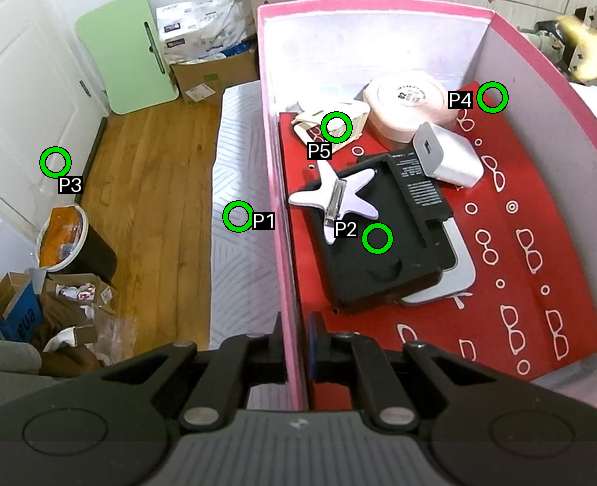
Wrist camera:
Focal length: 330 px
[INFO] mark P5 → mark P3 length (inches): 52
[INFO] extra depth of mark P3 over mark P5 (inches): 32
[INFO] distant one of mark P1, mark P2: mark P1
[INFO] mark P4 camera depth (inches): 9
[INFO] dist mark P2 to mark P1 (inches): 4
